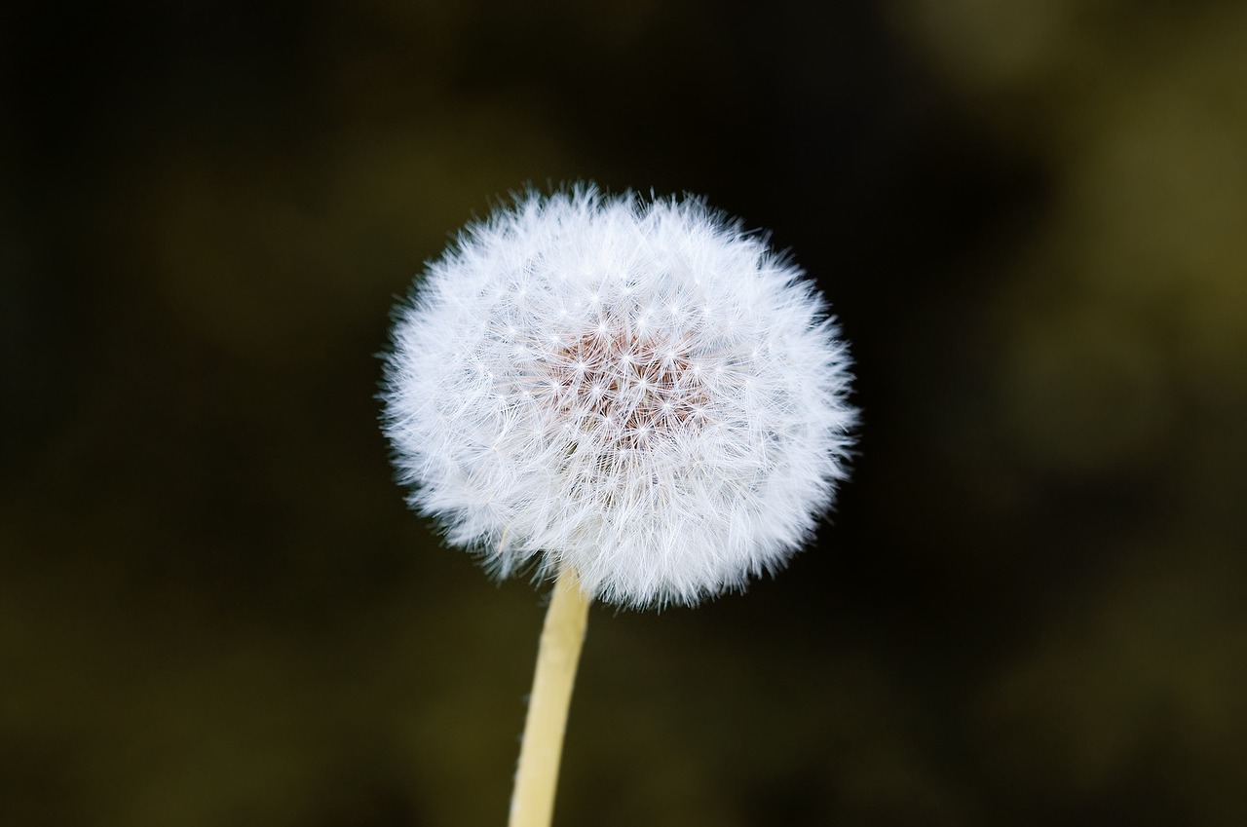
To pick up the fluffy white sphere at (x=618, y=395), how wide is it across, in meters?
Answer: 0.044 meters
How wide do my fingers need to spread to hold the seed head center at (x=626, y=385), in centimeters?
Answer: 1.5 centimeters
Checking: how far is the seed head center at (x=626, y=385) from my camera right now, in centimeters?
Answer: 11.3 centimeters
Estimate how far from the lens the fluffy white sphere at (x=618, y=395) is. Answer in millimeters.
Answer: 113 millimeters
